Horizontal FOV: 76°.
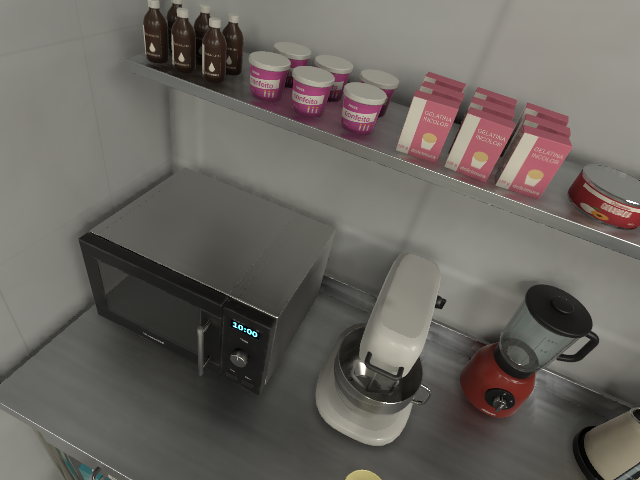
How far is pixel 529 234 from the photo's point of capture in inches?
37.65

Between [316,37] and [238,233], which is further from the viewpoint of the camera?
[238,233]

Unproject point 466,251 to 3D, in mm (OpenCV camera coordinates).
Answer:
(376, 30, 1046)

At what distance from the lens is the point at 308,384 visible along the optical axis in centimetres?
106.7

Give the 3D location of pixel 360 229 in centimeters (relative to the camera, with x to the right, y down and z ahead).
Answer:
(11.3, -2.9, 113.5)

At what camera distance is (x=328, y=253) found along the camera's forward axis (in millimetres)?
1151

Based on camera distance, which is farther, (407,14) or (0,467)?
(0,467)

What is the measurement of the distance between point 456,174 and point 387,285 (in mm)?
308

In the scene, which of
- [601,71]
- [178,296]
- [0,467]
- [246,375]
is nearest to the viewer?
[601,71]

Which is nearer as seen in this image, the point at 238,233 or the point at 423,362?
the point at 238,233

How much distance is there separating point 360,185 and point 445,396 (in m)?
0.621

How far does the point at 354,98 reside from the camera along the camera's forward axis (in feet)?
2.295

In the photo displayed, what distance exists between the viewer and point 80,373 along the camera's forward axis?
978mm

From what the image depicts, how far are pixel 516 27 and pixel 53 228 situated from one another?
3.464 ft

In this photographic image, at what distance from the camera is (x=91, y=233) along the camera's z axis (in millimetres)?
938

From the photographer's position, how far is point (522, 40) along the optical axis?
2.470ft

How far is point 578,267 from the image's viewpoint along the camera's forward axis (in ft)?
3.135

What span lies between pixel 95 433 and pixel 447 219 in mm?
944

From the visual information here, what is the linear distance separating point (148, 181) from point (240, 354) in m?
0.612

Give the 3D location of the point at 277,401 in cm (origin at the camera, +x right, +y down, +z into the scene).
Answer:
(-10.6, 40.3, 101.6)

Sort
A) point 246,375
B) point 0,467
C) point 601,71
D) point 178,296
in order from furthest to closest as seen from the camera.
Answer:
point 0,467 > point 246,375 > point 178,296 > point 601,71

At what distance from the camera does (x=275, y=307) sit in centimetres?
86.8

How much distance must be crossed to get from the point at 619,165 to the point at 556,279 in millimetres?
308
